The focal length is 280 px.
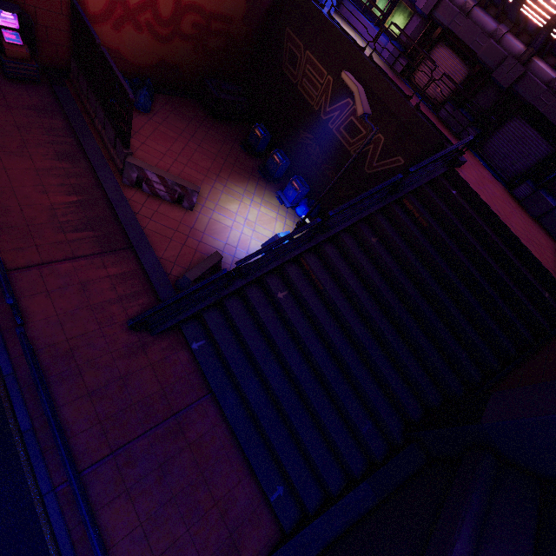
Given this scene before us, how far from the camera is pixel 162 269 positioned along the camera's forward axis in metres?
8.67

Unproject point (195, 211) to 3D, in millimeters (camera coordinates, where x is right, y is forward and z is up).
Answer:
(-3142, 10641, 2544)

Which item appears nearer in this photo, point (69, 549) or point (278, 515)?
point (69, 549)

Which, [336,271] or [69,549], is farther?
[336,271]

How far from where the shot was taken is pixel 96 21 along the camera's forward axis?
10.4 metres

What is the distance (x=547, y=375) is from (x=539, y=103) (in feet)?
35.7

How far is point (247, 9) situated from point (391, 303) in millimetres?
14668

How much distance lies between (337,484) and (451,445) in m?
2.92

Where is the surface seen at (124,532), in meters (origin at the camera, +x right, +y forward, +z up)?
(-3.03, 5.50, -5.02)

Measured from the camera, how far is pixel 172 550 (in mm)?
5684

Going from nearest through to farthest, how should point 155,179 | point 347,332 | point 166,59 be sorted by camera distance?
point 347,332
point 155,179
point 166,59

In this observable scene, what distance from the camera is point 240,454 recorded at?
7.15 meters

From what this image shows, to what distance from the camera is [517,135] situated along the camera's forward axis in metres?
12.1

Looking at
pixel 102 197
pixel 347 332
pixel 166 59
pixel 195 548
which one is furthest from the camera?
pixel 166 59

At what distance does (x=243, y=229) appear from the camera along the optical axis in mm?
11359

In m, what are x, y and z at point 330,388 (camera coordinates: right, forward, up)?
(1.46, 7.71, -3.07)

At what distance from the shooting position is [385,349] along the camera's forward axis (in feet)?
26.9

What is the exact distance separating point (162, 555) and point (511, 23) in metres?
20.4

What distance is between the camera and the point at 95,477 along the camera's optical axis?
224 inches

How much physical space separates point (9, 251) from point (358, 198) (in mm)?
9190

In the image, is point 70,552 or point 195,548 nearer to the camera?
point 70,552

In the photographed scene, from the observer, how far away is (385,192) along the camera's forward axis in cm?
874

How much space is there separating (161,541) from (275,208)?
11667 millimetres
